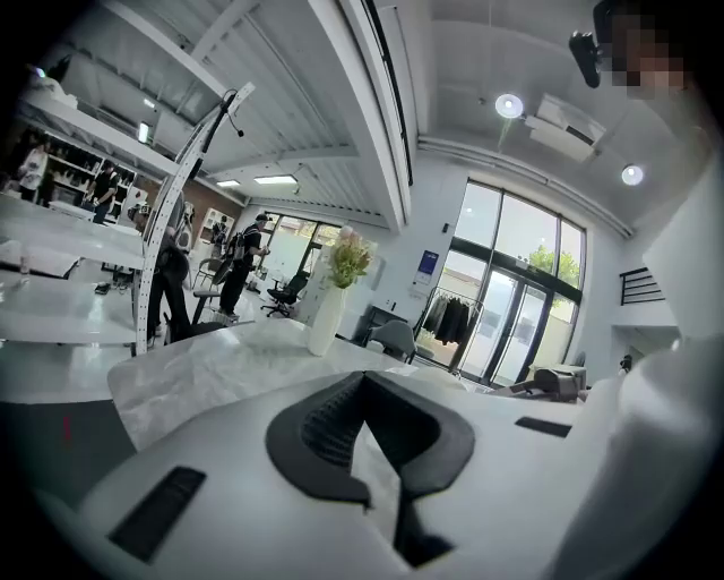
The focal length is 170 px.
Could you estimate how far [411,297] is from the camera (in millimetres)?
3301

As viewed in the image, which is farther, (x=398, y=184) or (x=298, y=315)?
(x=298, y=315)

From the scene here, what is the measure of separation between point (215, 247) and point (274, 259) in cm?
223.4

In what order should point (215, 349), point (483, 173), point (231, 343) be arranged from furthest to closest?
point (483, 173) → point (231, 343) → point (215, 349)

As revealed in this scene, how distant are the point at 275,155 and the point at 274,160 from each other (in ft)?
0.38

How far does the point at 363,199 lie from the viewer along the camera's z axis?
3236mm

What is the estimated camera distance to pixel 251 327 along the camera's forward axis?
47.2cm

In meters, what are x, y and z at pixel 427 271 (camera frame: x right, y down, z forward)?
(1.303, -0.374, 3.276)

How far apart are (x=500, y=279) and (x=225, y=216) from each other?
26.084 ft

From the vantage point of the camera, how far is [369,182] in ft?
8.41

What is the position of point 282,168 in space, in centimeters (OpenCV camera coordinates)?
(-156.8, -241.5, 279.9)

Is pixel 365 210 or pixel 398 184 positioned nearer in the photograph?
pixel 398 184

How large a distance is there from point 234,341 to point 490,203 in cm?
489.4

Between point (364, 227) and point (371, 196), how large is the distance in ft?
2.84

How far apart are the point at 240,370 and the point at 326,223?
182.77 inches

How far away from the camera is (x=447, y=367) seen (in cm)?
316.0

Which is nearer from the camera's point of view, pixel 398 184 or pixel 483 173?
pixel 398 184

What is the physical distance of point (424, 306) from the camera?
10.539 ft

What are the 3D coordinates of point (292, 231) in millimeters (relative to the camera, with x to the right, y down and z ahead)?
(-2038, -1726, 4717)

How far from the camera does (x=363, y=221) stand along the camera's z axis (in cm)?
376.7

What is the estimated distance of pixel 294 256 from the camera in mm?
4555

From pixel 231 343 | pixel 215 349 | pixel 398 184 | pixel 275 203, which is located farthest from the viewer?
pixel 275 203

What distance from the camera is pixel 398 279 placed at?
3421 mm
